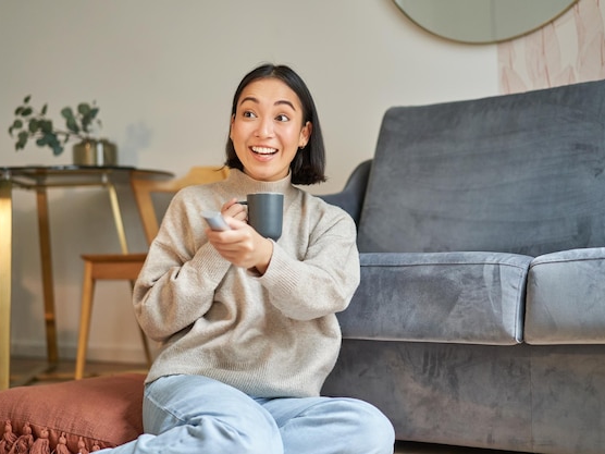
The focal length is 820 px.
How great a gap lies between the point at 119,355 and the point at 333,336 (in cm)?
214

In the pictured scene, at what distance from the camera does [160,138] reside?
11.2 ft

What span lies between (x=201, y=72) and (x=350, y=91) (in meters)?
0.68

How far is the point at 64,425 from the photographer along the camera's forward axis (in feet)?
4.90

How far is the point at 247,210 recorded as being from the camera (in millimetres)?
1349

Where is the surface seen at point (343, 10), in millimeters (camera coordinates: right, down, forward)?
(148, -786, 2987)

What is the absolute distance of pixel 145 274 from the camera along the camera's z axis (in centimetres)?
153

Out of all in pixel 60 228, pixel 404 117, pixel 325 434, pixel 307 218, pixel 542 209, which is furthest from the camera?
pixel 60 228

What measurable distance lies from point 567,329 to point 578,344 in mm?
95

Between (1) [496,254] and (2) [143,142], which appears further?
(2) [143,142]

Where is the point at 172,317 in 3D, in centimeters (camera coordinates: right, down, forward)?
(-23, 16, 148)

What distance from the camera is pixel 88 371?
10.5 feet

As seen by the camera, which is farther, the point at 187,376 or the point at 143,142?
the point at 143,142

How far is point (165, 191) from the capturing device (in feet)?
10.4

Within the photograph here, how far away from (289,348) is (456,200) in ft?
2.90

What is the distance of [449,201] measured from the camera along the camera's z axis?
2.21 meters

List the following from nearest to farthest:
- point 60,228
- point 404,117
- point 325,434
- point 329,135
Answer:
point 325,434, point 404,117, point 329,135, point 60,228

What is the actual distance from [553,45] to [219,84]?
1296 millimetres

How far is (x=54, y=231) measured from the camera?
3.65 meters

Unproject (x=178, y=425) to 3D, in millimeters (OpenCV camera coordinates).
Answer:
(-195, 312, 1297)

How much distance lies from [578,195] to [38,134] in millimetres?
2468

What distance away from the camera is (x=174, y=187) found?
318 centimetres

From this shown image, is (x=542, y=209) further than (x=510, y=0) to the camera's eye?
No
